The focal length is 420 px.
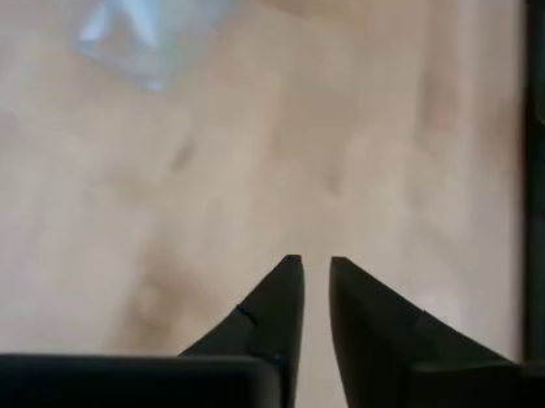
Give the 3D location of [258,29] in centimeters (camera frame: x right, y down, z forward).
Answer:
(-0.9, -11.3, 27.1)

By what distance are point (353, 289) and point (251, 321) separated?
0.025m

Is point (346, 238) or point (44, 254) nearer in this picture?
point (44, 254)

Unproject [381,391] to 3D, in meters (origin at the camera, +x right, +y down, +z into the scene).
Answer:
(0.017, 0.030, 0.067)

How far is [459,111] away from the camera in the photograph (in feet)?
1.031

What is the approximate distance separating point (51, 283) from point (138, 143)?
0.081m

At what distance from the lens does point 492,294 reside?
10.81 inches

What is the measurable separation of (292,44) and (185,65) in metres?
0.075

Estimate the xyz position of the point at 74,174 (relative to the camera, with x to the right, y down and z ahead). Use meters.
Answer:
(-0.097, -0.014, 0.206)

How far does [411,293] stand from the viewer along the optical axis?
0.829 feet

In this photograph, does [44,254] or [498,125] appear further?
[498,125]

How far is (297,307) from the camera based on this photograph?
0.254ft

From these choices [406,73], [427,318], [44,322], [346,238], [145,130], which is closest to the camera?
[427,318]

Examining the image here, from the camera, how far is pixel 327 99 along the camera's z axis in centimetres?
27.3

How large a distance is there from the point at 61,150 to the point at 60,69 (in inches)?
1.80

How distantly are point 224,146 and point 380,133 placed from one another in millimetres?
109

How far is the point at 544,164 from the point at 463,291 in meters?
0.127

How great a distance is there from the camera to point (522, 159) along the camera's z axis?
12.65 inches

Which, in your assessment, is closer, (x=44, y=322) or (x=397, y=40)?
(x=44, y=322)

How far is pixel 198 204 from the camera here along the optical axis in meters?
0.223

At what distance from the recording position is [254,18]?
0.893 ft

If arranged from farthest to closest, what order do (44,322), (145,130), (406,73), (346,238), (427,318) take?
(406,73)
(346,238)
(145,130)
(44,322)
(427,318)

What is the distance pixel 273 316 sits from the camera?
0.072 m
